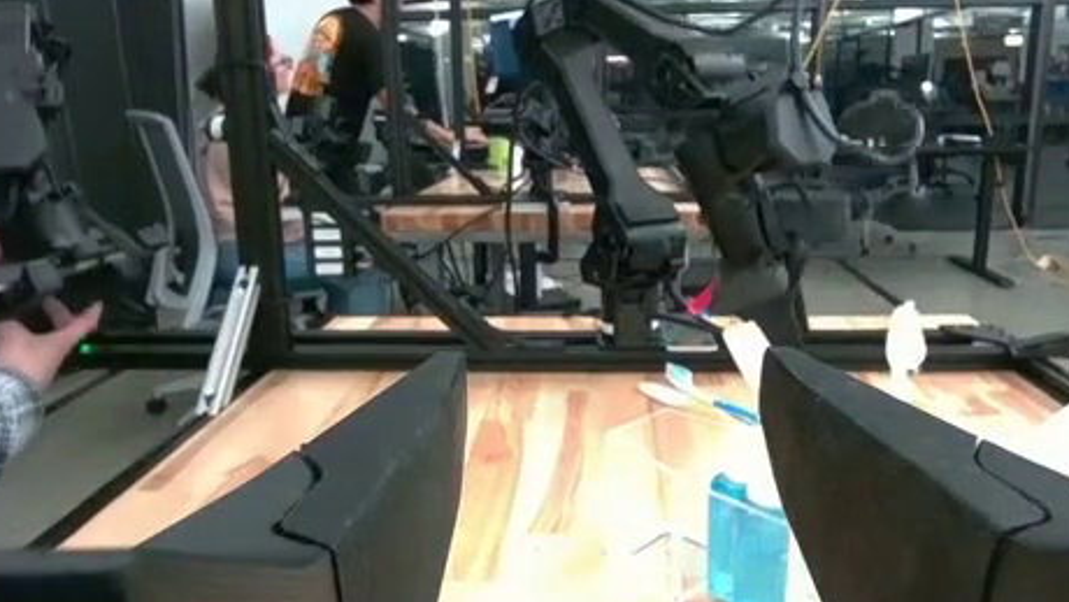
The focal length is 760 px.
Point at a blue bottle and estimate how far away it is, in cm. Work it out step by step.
Position in the image: (730, 491)
Opposite edges: (721, 600), (728, 473)
Apparent size = √((728 - 721)² + (600 - 473)²) = 127 px
Actual size ≈ 6.8 cm
Distance from the camera = focal length × actual size / apparent size = 760 × 6.8 / 127 = 40.7 cm
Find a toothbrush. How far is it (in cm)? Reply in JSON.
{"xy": [679, 373], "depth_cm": 70.6}
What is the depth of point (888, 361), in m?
0.70
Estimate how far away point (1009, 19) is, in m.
4.00
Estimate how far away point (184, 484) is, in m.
0.54
